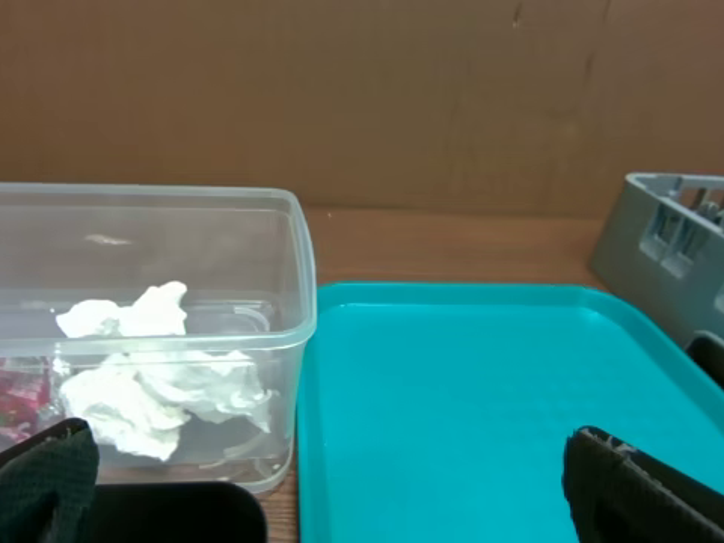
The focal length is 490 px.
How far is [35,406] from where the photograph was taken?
255mm

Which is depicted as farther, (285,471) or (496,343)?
(496,343)

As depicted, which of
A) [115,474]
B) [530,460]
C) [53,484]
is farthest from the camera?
[530,460]

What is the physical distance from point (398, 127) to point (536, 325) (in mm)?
278

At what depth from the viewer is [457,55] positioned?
0.543 m

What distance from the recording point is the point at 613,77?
57.6 centimetres

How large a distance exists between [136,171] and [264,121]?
0.555 ft

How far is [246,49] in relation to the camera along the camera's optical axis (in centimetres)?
51.9

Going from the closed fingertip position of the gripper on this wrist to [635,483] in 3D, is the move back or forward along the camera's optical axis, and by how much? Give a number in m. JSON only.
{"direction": "back", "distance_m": 0.018}

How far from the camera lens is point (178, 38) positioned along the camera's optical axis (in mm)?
508

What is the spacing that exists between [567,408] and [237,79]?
45.6 cm

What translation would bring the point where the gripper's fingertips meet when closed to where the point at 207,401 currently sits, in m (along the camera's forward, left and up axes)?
(0.165, 0.077, -0.036)

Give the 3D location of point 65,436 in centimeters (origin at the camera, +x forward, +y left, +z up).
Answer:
(8.2, 5.2, -2.9)

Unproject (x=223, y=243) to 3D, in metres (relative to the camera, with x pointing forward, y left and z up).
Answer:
(0.386, 0.110, 0.022)

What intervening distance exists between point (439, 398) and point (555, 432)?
78 millimetres

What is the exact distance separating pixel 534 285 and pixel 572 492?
1.265 feet

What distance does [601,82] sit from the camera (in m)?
0.576

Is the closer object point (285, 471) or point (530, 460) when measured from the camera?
point (285, 471)

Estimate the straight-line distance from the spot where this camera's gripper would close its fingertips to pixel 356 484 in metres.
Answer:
0.208

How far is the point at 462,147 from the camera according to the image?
598 millimetres

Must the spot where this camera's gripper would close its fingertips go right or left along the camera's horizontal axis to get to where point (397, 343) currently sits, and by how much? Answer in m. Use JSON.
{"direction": "right", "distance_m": 0.035}

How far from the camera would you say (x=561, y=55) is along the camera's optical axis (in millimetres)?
556

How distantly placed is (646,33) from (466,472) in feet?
1.718

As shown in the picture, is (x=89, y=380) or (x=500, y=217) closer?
(x=89, y=380)

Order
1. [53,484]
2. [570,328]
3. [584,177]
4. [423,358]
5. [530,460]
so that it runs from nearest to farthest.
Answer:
[53,484] → [530,460] → [423,358] → [570,328] → [584,177]

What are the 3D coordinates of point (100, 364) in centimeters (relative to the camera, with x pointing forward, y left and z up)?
(25.5, 14.1, -5.0)

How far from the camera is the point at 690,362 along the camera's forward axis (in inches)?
15.39
